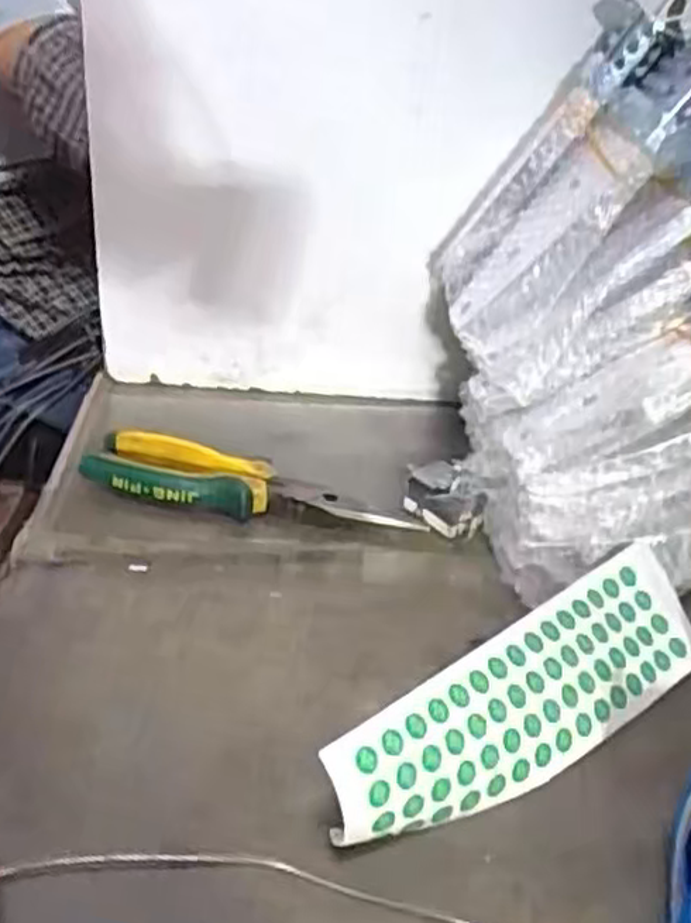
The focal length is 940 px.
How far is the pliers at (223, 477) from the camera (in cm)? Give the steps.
Edges: (88, 452), (430, 527)
Actual size across the view ≈ 20.1 cm
Size in the image = √((430 - 88)² + (527 - 452)²) = 350 px
Depth = focal length × actual size / size in the image = 940 × 20.1 / 350 = 54.0 cm
